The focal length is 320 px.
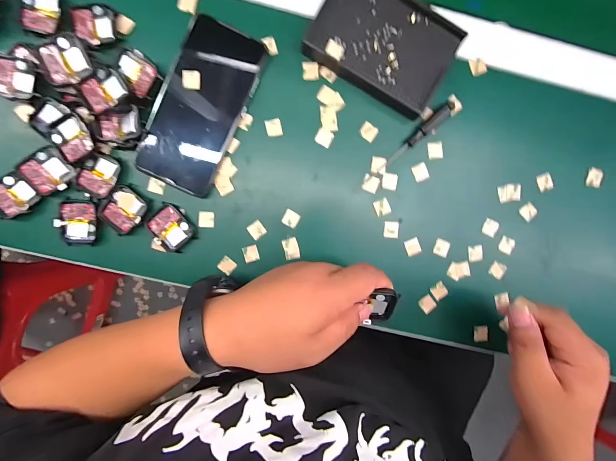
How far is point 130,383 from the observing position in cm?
27.4

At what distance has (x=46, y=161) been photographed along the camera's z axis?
0.32 m

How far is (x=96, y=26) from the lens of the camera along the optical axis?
12.45 inches

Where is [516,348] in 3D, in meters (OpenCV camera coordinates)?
(0.180, 0.102, 0.274)

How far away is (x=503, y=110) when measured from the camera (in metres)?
0.36

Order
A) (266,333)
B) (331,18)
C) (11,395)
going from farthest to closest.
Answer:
1. (331,18)
2. (11,395)
3. (266,333)

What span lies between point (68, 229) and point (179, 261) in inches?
4.47

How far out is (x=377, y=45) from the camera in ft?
1.04

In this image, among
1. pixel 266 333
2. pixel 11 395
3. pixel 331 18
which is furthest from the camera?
pixel 331 18

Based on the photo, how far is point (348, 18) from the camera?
12.42 inches

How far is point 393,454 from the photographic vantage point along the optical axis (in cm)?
28.2

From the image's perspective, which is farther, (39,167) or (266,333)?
(39,167)

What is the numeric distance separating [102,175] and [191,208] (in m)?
0.09

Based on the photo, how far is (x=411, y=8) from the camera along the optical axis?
1.034ft

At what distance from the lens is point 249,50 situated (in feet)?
1.06

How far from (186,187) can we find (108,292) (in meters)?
0.79

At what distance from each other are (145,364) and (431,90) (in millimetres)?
364

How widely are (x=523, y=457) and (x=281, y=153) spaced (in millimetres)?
396

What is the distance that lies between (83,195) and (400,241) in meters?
0.33

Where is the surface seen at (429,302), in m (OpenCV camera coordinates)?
(0.134, 0.080, 0.351)

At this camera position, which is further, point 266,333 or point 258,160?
point 258,160

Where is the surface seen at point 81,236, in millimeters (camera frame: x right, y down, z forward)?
(-228, 6, 330)
